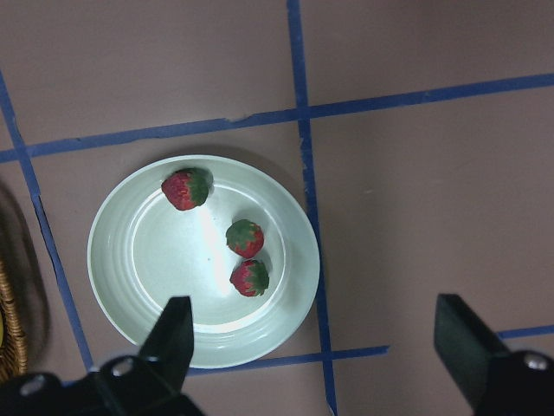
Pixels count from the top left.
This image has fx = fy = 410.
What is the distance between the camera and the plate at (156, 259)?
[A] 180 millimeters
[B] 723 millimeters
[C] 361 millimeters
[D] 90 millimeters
[C] 361 millimeters

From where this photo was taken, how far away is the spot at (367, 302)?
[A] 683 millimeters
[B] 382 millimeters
[B] 382 millimeters

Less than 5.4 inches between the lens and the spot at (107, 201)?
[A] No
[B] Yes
[A] No

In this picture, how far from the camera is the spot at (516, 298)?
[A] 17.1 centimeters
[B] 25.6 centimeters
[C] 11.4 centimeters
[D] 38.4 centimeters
[D] 38.4 centimeters

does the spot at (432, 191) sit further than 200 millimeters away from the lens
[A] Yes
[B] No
[A] Yes

